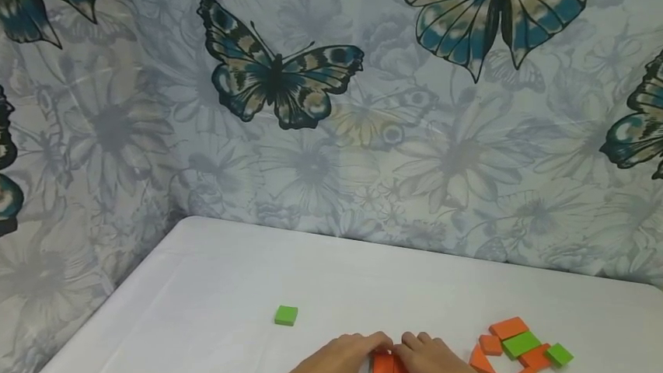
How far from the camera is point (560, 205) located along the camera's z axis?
594mm

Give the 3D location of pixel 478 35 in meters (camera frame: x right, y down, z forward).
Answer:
(0.193, -0.219, 0.468)

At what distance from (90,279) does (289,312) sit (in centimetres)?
29.7

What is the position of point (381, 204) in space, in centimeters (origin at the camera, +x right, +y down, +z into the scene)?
(9.8, 3.9, 70.1)

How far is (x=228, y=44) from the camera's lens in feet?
1.79

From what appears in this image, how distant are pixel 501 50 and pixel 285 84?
0.32 m

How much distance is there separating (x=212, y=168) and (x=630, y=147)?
704 mm

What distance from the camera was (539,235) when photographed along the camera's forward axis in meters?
0.65

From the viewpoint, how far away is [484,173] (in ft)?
1.98

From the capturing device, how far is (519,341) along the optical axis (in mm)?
547

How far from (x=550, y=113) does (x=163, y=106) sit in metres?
0.62

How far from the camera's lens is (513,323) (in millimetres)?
576

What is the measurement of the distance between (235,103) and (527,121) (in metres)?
0.45

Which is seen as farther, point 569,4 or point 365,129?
point 365,129

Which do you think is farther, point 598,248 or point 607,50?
point 598,248

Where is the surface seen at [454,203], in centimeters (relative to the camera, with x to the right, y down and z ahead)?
(22.8, 3.4, 65.7)

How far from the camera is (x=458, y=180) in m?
0.63

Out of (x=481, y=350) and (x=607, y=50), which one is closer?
(x=607, y=50)

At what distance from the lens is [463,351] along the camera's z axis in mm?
545

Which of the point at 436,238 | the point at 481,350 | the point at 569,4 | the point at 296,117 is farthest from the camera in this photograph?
the point at 436,238

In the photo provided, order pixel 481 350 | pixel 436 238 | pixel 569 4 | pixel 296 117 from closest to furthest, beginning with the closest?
1. pixel 569 4
2. pixel 481 350
3. pixel 296 117
4. pixel 436 238

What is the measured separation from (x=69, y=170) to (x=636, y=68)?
0.77 m

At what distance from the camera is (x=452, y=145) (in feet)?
1.87
